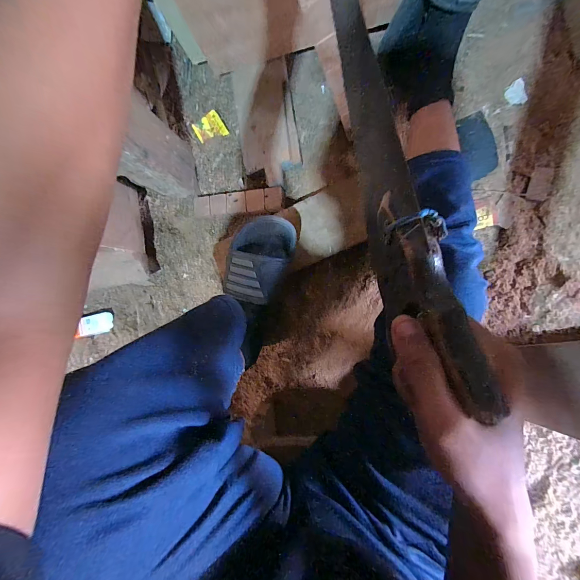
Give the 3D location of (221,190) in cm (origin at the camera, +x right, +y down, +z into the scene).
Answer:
(-14.0, -20.2, 60.3)

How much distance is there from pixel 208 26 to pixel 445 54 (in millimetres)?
378

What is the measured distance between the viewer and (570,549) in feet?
1.710

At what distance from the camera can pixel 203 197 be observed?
1.984ft

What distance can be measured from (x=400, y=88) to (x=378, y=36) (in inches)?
3.44

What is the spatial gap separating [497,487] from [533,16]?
716 mm

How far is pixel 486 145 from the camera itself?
53.2 centimetres

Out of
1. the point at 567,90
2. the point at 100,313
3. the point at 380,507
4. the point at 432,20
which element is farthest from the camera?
the point at 100,313

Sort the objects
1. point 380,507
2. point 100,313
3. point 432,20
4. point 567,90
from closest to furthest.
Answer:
point 380,507
point 432,20
point 567,90
point 100,313

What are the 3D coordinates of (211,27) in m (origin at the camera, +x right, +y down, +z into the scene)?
(-0.128, -0.428, 0.482)

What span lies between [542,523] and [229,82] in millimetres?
984

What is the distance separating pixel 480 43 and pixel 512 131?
162 millimetres

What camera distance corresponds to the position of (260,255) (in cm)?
47.7

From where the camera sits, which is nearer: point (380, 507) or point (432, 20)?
point (380, 507)

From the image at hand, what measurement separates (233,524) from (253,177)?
1.740 ft

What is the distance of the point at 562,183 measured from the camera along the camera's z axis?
531 millimetres

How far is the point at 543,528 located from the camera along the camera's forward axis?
0.522 meters

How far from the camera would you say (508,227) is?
0.536 meters

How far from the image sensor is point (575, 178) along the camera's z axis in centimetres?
52.8

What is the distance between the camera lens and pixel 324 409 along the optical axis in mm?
612

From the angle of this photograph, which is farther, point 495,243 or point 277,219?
point 495,243

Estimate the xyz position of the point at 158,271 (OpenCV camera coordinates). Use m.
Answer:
(-0.284, -0.041, 0.638)

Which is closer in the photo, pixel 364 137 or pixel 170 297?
pixel 364 137
